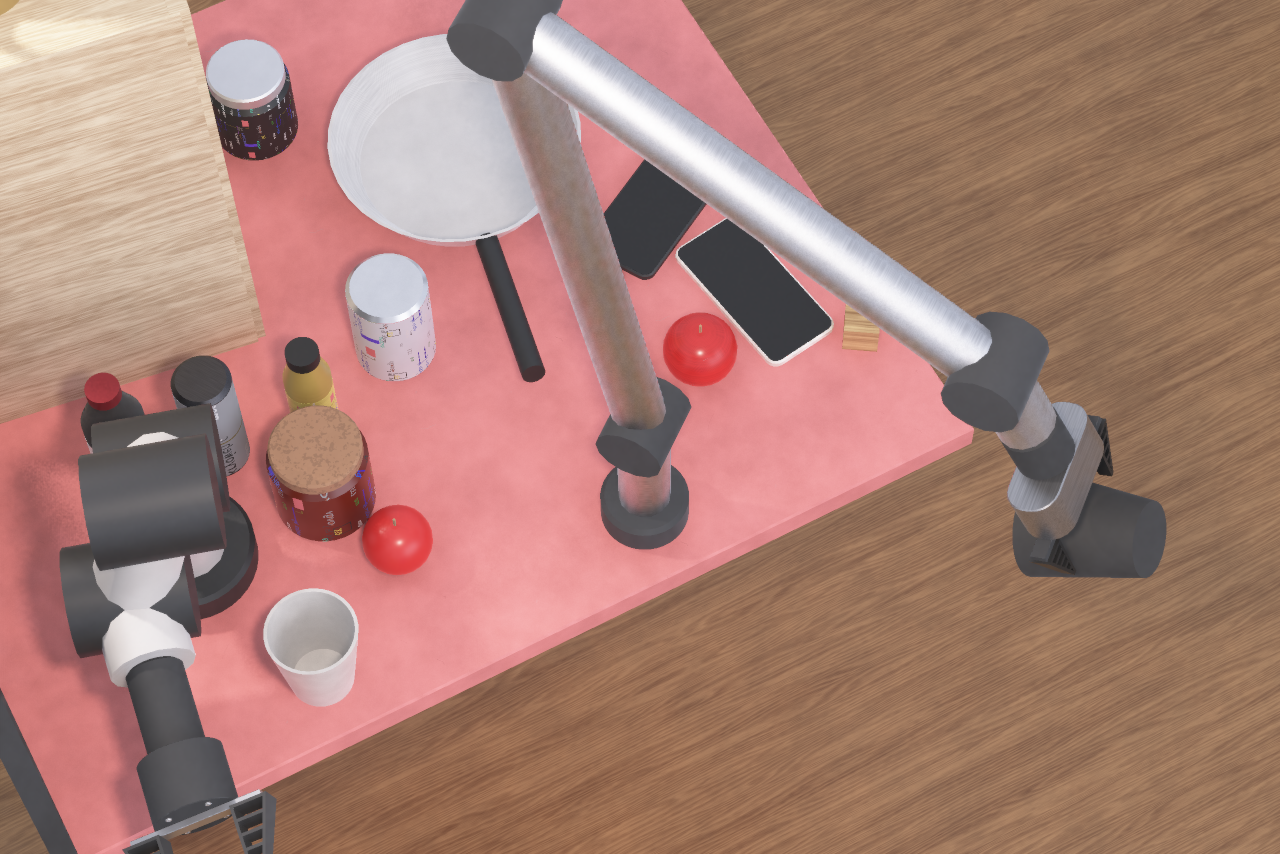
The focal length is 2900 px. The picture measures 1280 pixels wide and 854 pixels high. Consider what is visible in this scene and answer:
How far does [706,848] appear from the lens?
135.08 inches

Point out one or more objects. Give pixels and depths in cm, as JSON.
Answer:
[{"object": "pan", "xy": [438, 165], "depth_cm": 277.2}, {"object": "can", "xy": [391, 317], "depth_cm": 256.6}]

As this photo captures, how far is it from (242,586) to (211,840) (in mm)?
981

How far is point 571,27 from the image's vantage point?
6.657 ft

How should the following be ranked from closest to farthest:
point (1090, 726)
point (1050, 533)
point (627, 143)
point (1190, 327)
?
point (627, 143) → point (1050, 533) → point (1090, 726) → point (1190, 327)

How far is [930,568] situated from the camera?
3.610 m

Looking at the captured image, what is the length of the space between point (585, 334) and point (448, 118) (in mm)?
549

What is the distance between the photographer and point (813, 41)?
400.9 centimetres

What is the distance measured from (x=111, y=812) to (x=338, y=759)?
1.041 m

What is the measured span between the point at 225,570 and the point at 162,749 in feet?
0.892

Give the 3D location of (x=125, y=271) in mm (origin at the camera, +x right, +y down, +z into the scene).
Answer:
(-446, -135, 2513)

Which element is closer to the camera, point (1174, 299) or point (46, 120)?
point (46, 120)

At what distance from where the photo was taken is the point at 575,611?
2.544 meters

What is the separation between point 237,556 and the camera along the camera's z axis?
99.78 inches

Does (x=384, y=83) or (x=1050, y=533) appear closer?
(x=1050, y=533)

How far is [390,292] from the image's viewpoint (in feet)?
8.457

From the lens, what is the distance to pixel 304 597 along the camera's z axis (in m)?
2.458

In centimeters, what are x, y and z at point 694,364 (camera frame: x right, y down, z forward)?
(4.9, -5.6, 260.8)
